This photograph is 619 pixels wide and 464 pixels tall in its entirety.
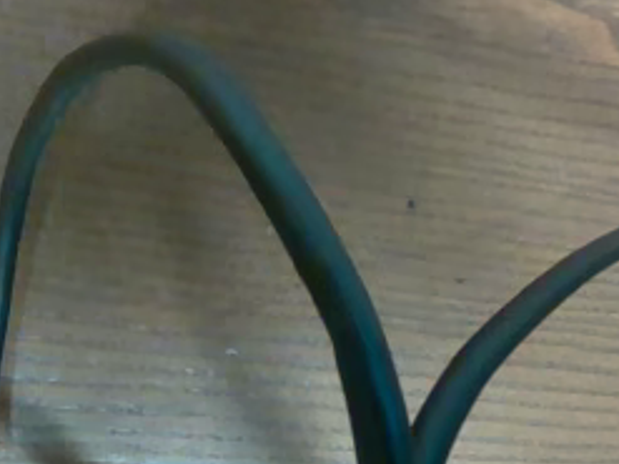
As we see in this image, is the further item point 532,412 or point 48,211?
point 532,412

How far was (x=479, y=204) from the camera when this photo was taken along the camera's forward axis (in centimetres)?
20.3

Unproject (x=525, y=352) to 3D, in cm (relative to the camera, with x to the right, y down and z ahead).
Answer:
(5.5, 3.1, 20.3)

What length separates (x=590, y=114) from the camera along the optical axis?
0.212 m

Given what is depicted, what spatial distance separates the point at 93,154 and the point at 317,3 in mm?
63

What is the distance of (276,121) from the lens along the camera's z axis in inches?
7.62

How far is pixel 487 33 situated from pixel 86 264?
0.369 feet

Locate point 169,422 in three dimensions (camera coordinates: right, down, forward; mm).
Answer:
(-31, 43, 183)

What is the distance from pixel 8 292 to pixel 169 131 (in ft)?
0.159

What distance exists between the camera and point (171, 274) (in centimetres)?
18.6

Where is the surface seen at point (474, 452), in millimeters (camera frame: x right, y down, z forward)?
(42, 55, 198)

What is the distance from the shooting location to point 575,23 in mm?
213

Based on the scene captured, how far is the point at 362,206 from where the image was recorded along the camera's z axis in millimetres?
197

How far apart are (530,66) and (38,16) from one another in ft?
0.385

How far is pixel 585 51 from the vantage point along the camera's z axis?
0.213 metres

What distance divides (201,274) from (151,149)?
0.098 feet

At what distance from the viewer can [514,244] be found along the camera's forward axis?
205 mm

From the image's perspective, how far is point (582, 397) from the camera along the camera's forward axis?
20.6cm
